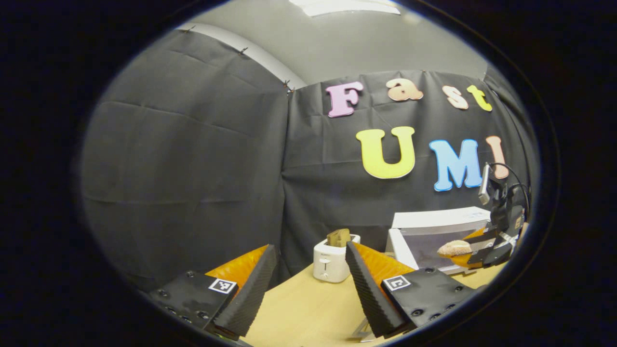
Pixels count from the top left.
Query: The surface at [207, 166]: how much farther than the toaster near [331, 260]?
Result: The surface at [207, 166] is farther by 16.2 centimeters.
Query: 90 centimeters: is the surface at [216, 261] farther than that from the camera?
Result: No.
Query: Compute the depth of the surface at [372, 153] in camera coordinates.
Result: 83.4 centimeters or so.
